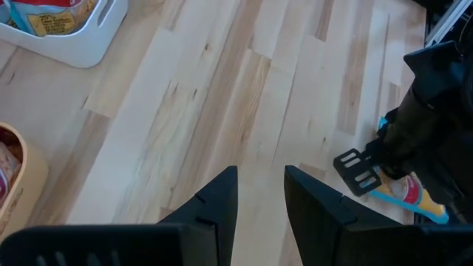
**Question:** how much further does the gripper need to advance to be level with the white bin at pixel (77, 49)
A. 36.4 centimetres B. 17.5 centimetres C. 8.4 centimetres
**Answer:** B. 17.5 centimetres

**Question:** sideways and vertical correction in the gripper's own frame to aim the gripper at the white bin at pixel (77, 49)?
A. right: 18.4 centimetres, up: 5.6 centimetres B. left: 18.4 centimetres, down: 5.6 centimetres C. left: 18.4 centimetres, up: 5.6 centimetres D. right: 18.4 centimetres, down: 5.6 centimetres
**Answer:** C. left: 18.4 centimetres, up: 5.6 centimetres

